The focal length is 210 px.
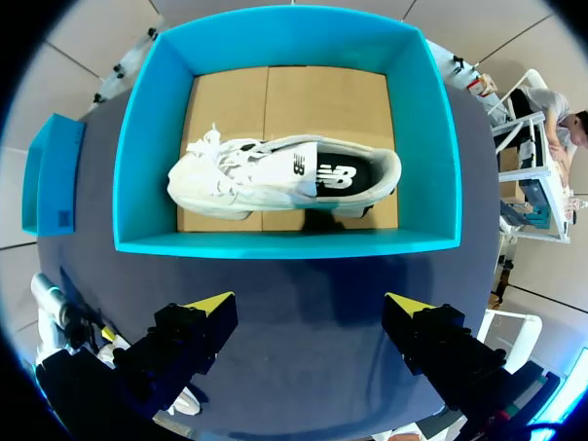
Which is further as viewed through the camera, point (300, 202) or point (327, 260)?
point (327, 260)

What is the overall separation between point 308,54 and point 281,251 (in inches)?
12.14

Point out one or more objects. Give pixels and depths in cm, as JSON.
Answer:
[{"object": "white shoe", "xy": [277, 178], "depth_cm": 19.1}]

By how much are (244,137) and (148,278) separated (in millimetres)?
309

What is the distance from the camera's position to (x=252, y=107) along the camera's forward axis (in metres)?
0.289

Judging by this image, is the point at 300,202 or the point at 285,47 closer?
the point at 300,202

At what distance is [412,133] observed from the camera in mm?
237

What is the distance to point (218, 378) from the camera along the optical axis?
1.032 feet

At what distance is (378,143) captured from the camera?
290 millimetres

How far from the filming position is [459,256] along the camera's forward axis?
0.299 metres

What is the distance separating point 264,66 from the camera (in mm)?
283

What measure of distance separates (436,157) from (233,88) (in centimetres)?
32.6

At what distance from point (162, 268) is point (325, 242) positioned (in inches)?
11.70

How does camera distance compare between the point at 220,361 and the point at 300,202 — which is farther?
the point at 220,361

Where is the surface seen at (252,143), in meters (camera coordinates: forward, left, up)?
(0.204, 0.045, 0.081)

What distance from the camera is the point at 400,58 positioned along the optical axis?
0.710 ft

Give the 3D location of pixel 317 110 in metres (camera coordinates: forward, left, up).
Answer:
(0.288, -0.035, 0.173)

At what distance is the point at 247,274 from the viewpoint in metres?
0.302
